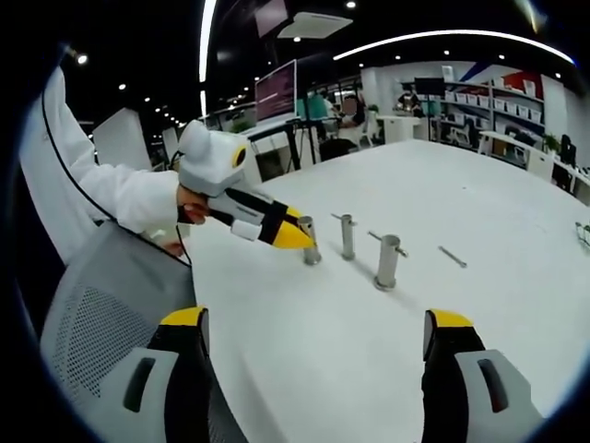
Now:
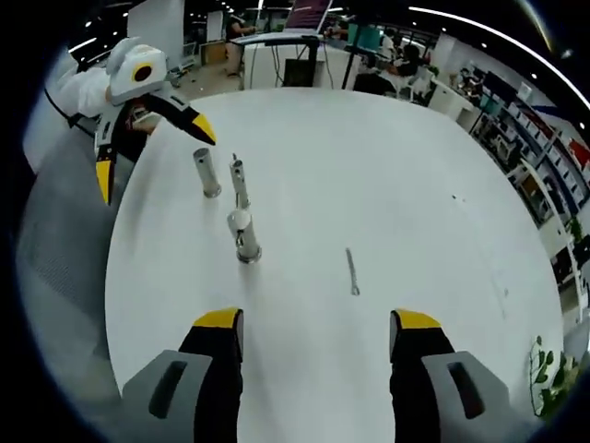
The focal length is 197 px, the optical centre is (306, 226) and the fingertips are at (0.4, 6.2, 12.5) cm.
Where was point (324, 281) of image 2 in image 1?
[443, 271]
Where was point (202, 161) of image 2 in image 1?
[310, 226]
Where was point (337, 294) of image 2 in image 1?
[455, 274]
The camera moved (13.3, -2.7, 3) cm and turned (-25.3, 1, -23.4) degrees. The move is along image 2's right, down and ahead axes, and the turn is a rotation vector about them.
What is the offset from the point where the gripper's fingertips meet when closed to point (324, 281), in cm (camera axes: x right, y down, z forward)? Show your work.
Match in image 1: (443, 271)
Lens distortion: too large to triangulate
Depth ≈ 19.3 cm
Right of the camera ≈ 1.9 cm
Down from the camera ≈ 5.6 cm
From the fingertips = (right, down, depth) - fingertips = (1.9, 5.6, 19.3) - (0.4, 6.2, 12.5) = (1.5, -0.6, 6.8) cm
Would the fingertips close on that exact spot? no
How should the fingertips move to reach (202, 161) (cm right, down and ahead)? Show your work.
Match in image 1: (310, 226)
Lens distortion: too large to triangulate
Depth ≈ 18.4 cm
Right of the camera ≈ -11.3 cm
Down from the camera ≈ -7.0 cm
From the fingertips = (right, down, depth) - fingertips = (-11.3, -7.0, 18.4) - (0.4, 6.2, 12.5) = (-11.7, -13.2, 5.9) cm
Would the fingertips close on that exact spot? no
